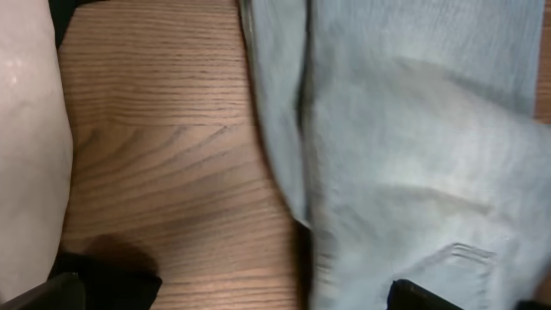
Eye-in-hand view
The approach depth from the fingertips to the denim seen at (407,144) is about 7 in.
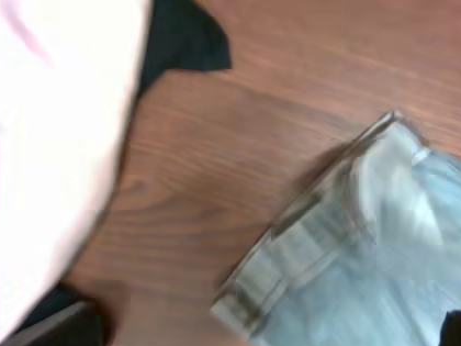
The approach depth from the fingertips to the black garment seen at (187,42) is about 8 in.
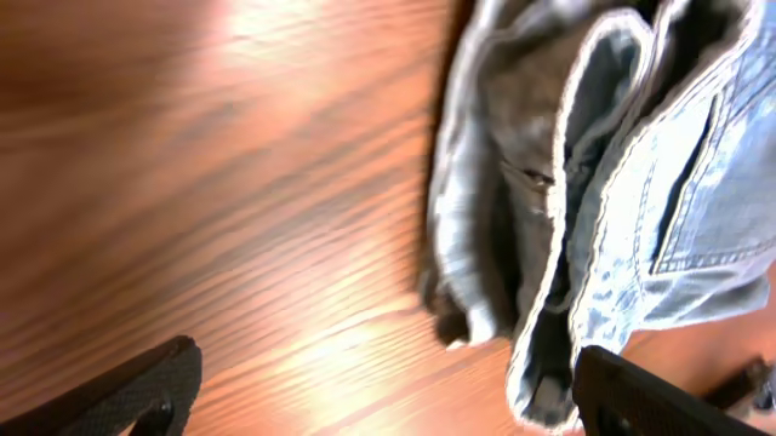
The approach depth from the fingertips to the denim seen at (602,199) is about 4 in.
